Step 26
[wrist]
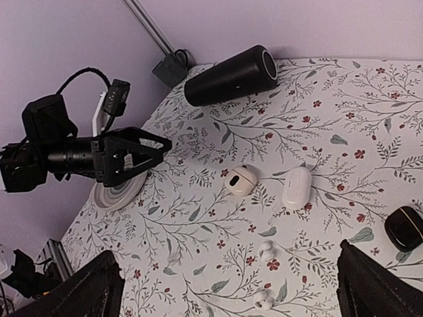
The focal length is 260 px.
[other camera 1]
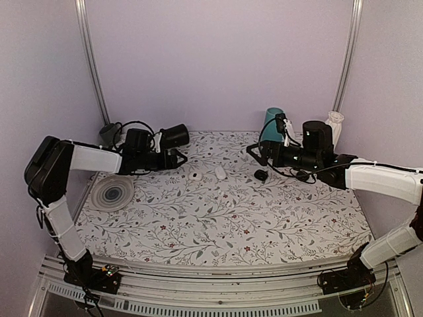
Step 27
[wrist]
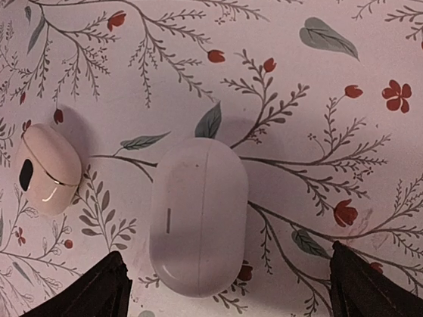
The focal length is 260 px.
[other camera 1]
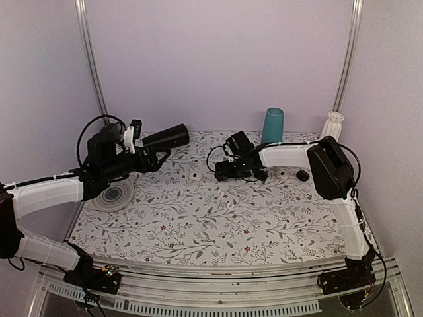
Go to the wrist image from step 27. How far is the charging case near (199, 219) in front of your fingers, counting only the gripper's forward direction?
Counting only the direction the gripper points, the charging case near (199, 219) is ahead of the jaw tips by 0.7 centimetres.
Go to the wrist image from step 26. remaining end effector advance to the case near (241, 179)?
The remaining forward travel before the fingers are even with the case near (241, 179) is 27.2 centimetres.
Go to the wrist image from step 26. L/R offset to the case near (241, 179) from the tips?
The lateral offset of the case near (241, 179) from the gripper fingertips is 2.5 centimetres to the right.
